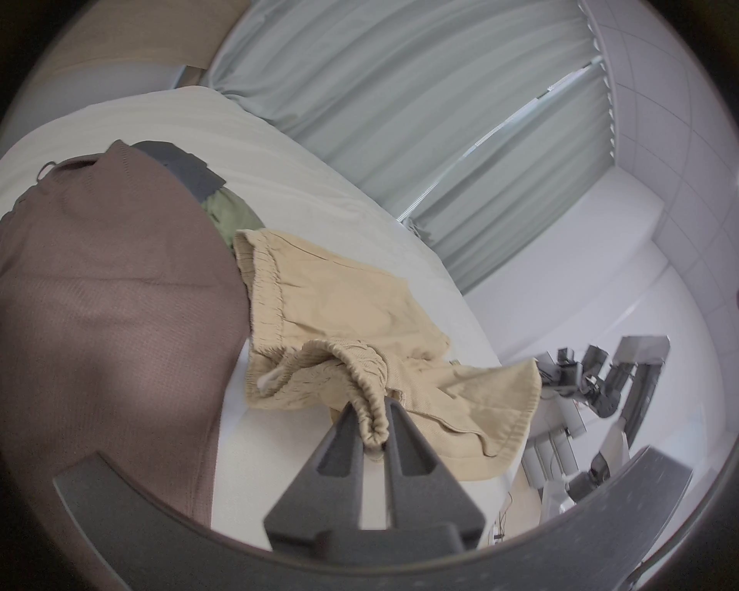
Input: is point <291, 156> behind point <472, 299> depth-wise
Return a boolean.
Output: false
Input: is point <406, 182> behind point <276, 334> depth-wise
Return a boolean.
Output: true
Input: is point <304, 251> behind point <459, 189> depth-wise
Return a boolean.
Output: false
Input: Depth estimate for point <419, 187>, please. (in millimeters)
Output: 1201
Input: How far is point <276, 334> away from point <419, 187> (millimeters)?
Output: 1350
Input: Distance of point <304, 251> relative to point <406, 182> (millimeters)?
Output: 1159
